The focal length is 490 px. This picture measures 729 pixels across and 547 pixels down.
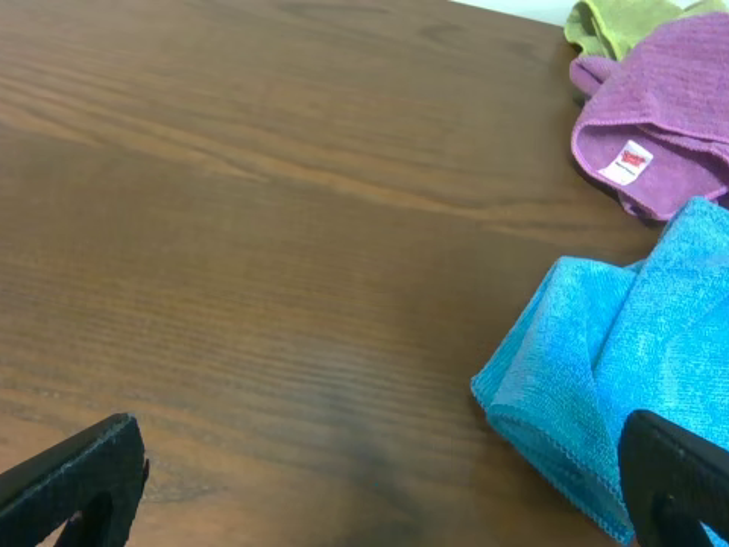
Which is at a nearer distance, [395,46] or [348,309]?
[348,309]

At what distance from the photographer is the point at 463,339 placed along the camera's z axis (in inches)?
10.18

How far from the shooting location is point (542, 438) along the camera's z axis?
191 mm

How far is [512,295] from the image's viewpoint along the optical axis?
282mm

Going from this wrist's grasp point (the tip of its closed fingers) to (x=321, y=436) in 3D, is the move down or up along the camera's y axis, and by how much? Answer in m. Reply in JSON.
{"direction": "down", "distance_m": 0.037}

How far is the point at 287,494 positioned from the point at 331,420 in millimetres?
36

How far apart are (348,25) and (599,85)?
23.1cm

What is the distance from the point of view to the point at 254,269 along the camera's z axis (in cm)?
26.7

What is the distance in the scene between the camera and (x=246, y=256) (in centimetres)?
27.3

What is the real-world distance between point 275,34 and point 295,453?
0.364 metres

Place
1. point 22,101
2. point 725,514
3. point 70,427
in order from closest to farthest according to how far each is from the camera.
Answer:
1. point 725,514
2. point 70,427
3. point 22,101

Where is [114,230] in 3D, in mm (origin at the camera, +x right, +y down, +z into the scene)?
(-137, -24, 271)

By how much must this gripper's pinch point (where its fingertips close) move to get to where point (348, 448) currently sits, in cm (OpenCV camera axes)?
(-0.8, 4.2, 12.0)

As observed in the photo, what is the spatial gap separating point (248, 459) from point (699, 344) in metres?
0.211

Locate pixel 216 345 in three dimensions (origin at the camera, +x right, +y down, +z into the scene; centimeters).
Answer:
(-7.0, 3.4, 23.6)

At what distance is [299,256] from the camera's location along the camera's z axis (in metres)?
0.278

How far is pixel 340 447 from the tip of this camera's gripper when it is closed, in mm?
127

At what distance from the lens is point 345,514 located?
0.198 m

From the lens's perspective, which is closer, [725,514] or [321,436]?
[725,514]

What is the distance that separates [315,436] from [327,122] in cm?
23.2

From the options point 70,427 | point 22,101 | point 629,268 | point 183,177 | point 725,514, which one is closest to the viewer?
point 725,514

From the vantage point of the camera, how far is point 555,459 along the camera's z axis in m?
0.198

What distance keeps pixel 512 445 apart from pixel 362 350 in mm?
83

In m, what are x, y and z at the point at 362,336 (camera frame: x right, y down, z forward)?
(-0.001, 0.032, 0.251)

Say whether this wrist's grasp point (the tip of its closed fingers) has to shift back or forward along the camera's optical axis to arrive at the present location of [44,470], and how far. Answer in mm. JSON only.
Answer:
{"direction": "back", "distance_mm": 24}

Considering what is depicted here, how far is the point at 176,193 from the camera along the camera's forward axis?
0.295 meters

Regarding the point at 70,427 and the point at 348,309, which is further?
the point at 348,309
